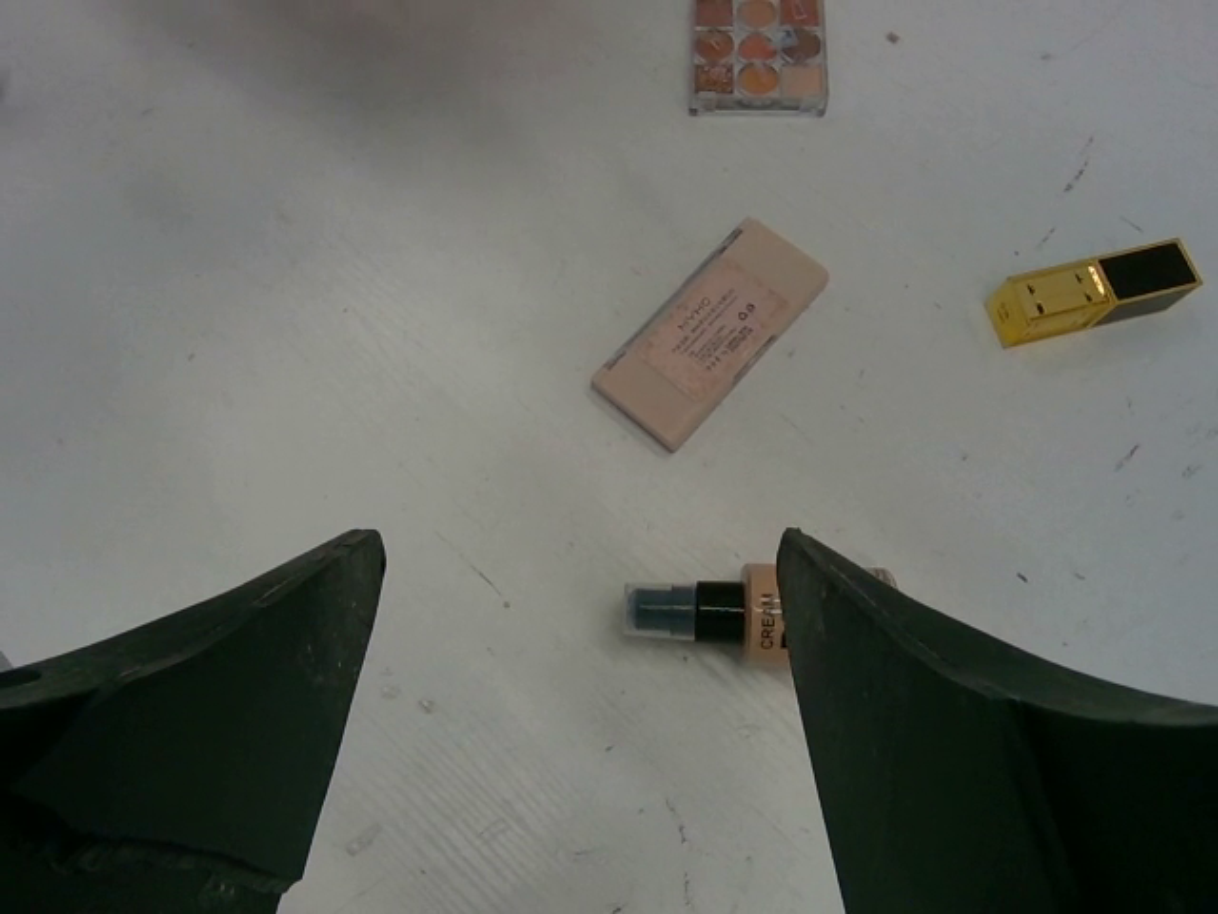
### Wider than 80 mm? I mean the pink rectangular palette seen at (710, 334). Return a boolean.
False

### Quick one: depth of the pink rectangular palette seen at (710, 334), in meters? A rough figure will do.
0.31 m

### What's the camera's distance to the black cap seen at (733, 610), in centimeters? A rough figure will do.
26 cm

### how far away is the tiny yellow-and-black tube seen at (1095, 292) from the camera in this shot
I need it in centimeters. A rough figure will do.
30 cm

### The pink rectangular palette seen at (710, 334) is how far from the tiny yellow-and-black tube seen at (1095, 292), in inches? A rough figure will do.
6 in

